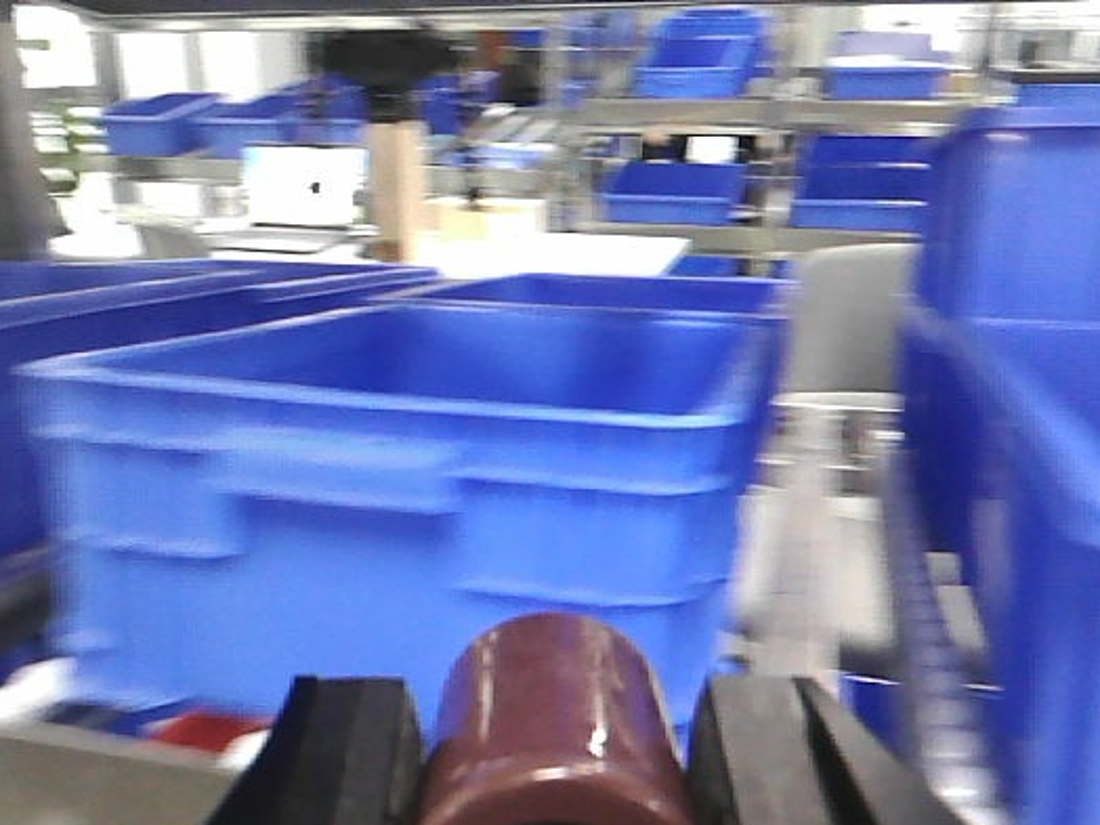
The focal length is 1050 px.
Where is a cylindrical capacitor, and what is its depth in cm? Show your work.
Pixel: (561, 737)
Edge pixels: (416, 810), (691, 810)
Size in the image = 691 − 416 = 275 px
True size ≈ 2.6 cm
Depth = focal length × true size ÷ size in the image = 1050 × 2.6 ÷ 275 = 9.9 cm
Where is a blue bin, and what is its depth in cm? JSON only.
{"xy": [406, 452], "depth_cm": 42.7}
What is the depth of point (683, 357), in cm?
77.6
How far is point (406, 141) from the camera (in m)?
1.98
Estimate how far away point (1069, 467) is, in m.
0.37
